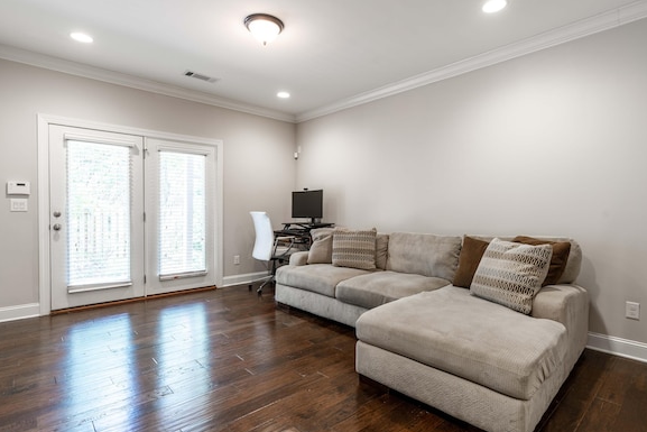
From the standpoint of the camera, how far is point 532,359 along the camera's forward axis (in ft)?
5.02

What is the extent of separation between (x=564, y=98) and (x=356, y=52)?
195 cm

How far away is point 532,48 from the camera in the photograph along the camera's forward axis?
3.04 m

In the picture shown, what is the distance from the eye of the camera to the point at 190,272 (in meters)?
4.70

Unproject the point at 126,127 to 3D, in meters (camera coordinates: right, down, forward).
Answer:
(-2.38, -1.07, 4.18)

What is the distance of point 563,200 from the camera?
2858 millimetres

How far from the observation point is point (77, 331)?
3208 millimetres

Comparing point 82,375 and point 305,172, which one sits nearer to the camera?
point 82,375

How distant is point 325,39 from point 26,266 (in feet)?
12.6

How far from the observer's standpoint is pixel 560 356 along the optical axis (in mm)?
1789

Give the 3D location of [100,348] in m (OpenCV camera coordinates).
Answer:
(-1.83, 1.09, 2.81)

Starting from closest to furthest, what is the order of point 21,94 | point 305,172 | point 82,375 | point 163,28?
point 82,375 → point 163,28 → point 21,94 → point 305,172

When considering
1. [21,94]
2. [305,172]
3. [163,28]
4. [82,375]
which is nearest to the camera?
[82,375]

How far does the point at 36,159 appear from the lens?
12.0ft

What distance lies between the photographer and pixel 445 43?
315 cm

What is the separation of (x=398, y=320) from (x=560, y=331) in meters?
0.90

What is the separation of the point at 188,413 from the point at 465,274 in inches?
86.7

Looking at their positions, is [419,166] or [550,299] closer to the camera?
[550,299]

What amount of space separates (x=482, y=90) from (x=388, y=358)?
287 cm

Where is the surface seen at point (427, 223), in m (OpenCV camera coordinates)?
(1.24, 0.09, 3.92)

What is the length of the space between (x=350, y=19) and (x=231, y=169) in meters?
2.92

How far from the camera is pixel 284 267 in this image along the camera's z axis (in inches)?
156

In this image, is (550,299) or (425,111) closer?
(550,299)
